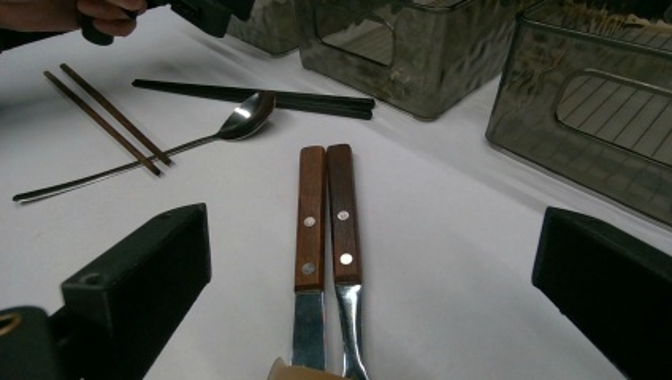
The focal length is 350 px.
Query: What's the camera's distance to the surface at (655,91)? In cm, please. Return JSON.
Result: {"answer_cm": 14.3}
Query: distance camera the surface at (49,138)
In cm, please. Return JSON.
Result: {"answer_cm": 28.0}
Query: Distance, the surface at (360,236) to the surface at (49,138)? In cm, please. Return JSON.
Result: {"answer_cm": 27.4}
Query: Looking at this photo, is the surface at (360,236) farther from the camera than the surface at (219,129)? Return JSON.
Result: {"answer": false}
